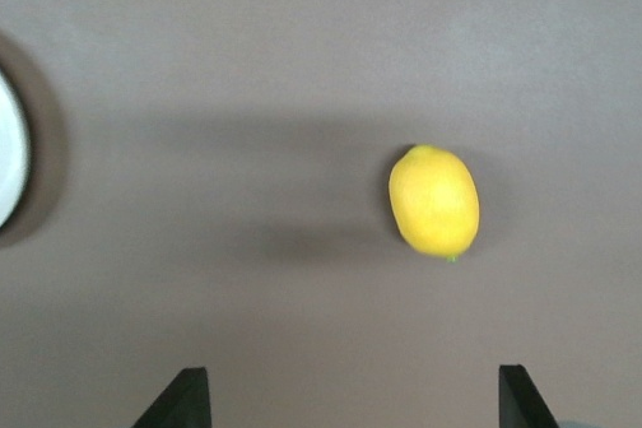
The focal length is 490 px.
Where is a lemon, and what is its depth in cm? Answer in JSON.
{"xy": [433, 196], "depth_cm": 33.5}
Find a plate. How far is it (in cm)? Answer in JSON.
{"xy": [4, 145], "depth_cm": 38.5}
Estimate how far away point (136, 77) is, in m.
0.381
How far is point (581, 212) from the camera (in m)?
0.383
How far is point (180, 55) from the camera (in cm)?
37.7
